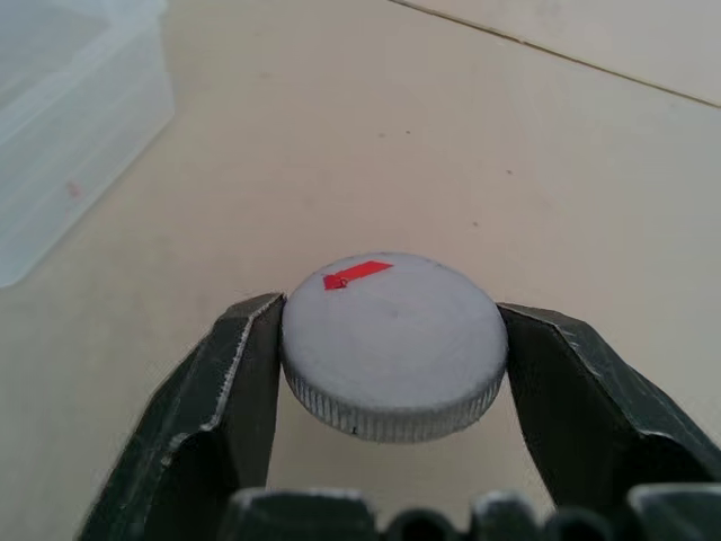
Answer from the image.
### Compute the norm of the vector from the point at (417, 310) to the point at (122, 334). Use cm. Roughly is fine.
I'd say 9 cm.

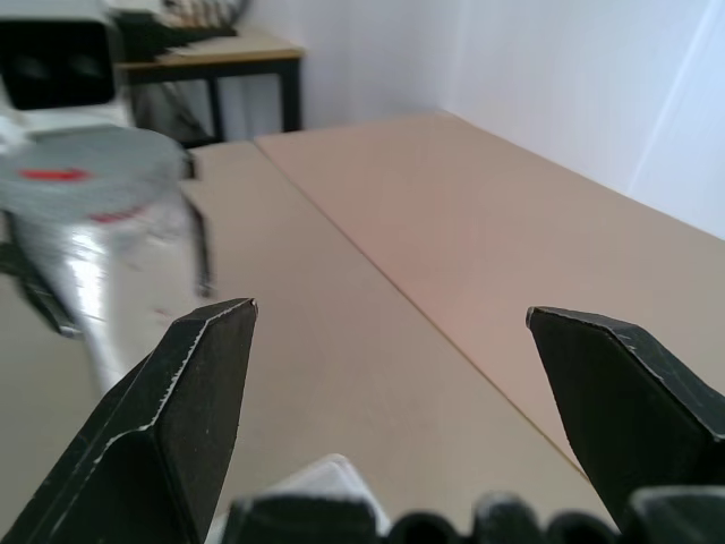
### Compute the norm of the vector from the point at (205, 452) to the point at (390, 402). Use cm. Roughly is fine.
I'd say 25 cm.

